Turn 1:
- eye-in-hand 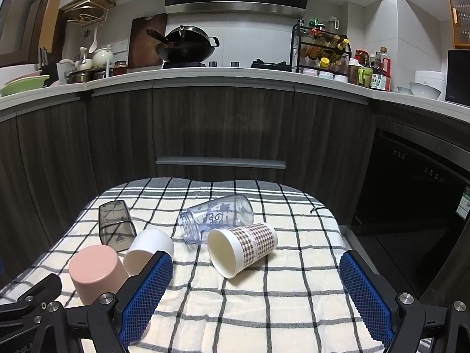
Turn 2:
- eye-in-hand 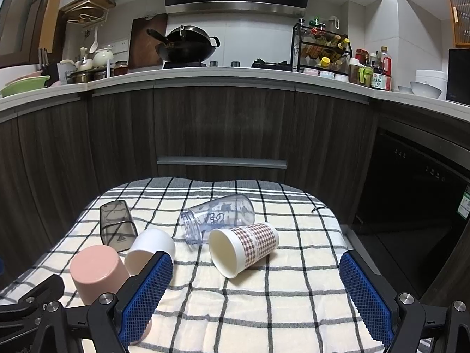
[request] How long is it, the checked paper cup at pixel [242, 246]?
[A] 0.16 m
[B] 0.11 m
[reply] B
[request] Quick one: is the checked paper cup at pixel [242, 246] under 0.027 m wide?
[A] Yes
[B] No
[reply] B
